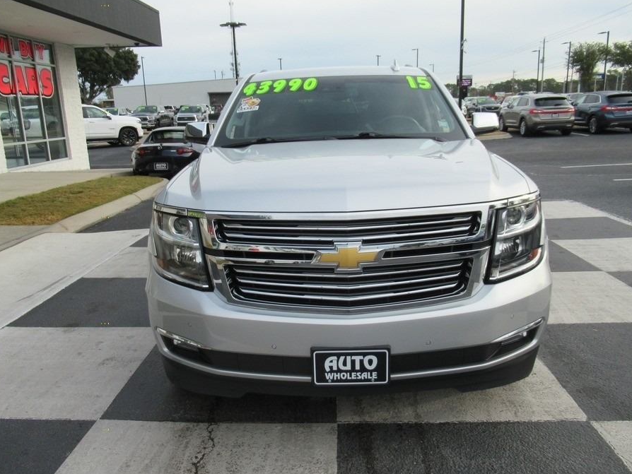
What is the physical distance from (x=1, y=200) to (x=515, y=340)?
9.66 m

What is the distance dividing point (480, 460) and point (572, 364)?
1.27m

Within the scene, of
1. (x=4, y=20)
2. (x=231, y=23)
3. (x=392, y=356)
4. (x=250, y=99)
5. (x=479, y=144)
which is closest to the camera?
(x=392, y=356)

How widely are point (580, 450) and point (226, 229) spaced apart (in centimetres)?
193

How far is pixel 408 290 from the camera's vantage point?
8.23ft

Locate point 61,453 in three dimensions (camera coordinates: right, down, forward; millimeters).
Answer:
(-1244, 1056, 2775)

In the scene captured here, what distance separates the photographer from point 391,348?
2.40 metres

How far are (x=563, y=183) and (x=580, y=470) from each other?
30.5ft

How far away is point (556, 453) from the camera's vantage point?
2.62 metres

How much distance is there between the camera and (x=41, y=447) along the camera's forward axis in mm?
2825

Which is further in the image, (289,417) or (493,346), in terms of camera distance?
(289,417)

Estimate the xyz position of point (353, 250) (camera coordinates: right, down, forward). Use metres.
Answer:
(0.16, 0.06, 2.40)

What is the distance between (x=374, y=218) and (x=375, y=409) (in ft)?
3.96

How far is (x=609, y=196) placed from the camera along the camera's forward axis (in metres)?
9.13

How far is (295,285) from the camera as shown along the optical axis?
2496mm

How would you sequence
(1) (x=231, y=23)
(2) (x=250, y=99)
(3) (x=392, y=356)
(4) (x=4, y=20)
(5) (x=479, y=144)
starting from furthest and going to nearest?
(1) (x=231, y=23)
(4) (x=4, y=20)
(2) (x=250, y=99)
(5) (x=479, y=144)
(3) (x=392, y=356)

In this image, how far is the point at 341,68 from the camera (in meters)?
4.64

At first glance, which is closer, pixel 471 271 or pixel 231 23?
pixel 471 271

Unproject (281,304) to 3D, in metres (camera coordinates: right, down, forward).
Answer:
(-0.15, 0.30, 2.50)

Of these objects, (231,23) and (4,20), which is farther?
(231,23)

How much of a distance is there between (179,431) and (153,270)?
85 cm

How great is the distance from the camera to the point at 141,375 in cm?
354

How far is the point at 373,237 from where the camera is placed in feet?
7.90
